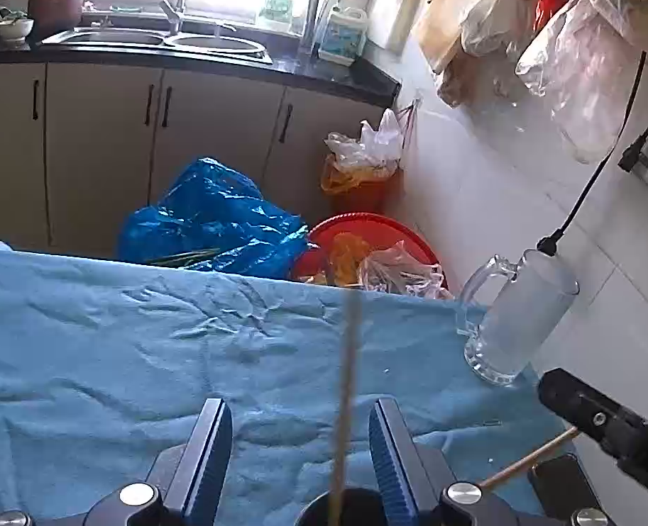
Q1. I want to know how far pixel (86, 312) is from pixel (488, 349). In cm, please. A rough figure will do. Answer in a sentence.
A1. My estimate is 45 cm.

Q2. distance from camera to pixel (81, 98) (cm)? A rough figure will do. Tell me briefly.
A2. 110 cm, roughly.

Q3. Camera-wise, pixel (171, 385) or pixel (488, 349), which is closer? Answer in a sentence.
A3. Pixel (171, 385) is closer.

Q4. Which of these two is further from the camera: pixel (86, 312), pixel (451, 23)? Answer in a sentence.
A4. Pixel (451, 23) is the farther one.

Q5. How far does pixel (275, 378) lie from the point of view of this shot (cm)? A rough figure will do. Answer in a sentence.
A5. It's about 40 cm away.

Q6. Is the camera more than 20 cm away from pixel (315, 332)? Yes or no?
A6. Yes.

